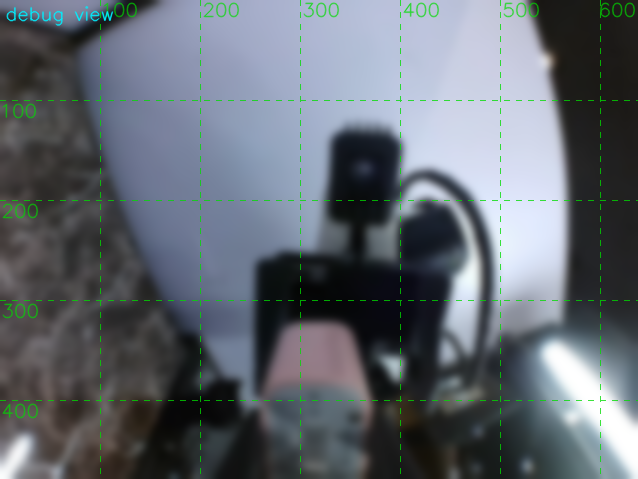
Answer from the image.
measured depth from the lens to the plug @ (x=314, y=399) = 8cm
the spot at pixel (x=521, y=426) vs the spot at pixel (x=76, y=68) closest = the spot at pixel (x=76, y=68)
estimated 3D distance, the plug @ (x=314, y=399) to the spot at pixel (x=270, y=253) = 62cm
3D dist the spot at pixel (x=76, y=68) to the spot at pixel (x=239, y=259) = 53cm
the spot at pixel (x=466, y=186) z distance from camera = 65cm
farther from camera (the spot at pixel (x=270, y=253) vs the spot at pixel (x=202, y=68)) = the spot at pixel (x=270, y=253)
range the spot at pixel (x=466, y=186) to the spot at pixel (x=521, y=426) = 426cm
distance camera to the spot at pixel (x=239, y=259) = 70cm
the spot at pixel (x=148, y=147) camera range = 62cm
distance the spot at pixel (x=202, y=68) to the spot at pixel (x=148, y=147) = 19cm
